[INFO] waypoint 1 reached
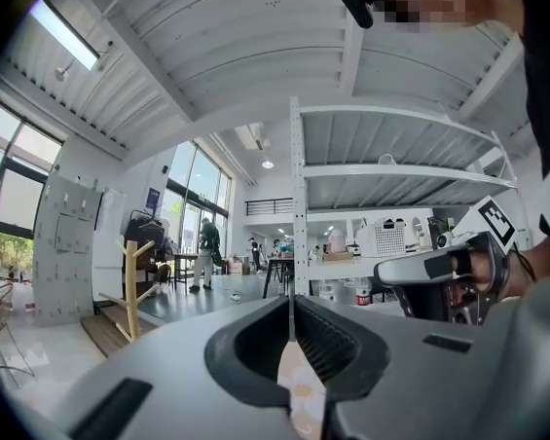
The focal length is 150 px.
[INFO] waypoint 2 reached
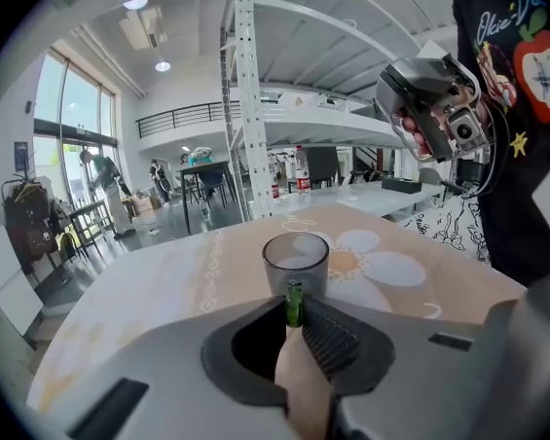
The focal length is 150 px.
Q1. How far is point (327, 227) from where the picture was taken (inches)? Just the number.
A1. 10.2

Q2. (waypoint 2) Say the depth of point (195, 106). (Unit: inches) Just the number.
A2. 190.7

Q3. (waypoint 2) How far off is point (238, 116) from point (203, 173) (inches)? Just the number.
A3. 188.7

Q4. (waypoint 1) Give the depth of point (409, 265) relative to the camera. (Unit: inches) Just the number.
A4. 4.2

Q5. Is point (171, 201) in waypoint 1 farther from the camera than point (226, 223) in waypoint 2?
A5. Yes

